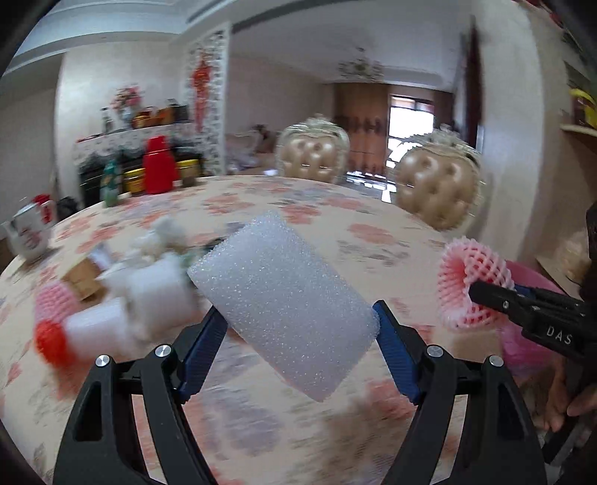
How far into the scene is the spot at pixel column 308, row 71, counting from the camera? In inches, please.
153.0 in

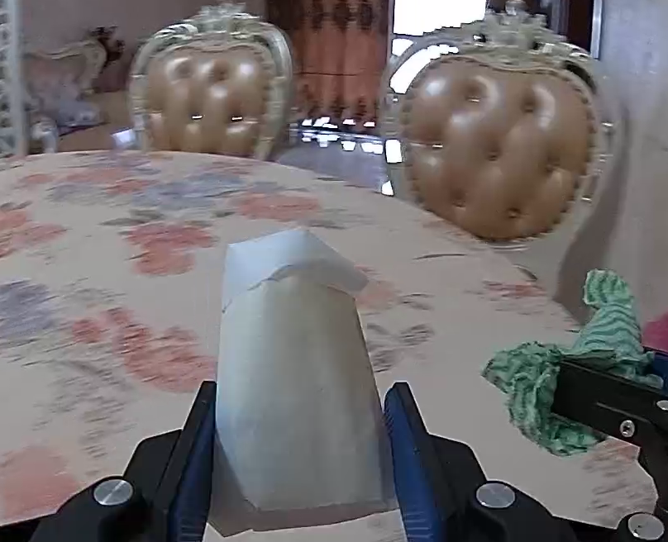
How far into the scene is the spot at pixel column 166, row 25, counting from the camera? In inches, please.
163.0 in

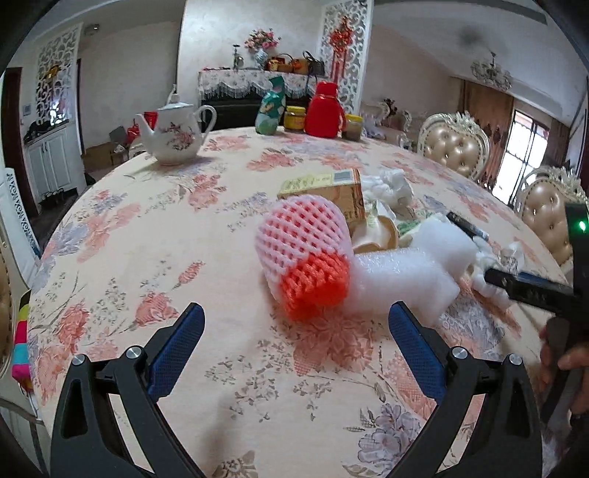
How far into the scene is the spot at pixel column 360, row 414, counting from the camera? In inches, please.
4.6 in

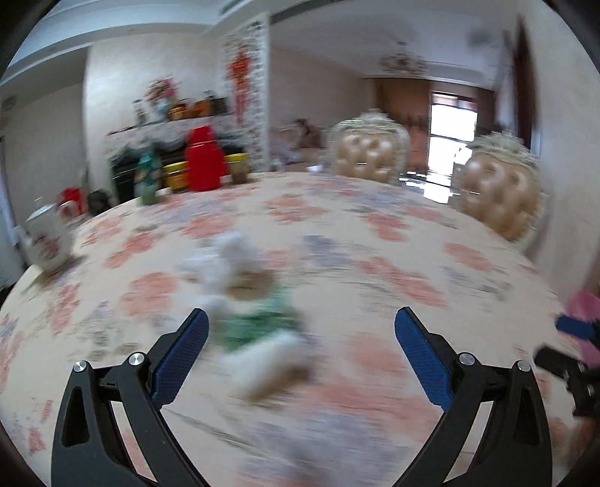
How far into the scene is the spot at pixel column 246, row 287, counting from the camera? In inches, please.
11.8 in

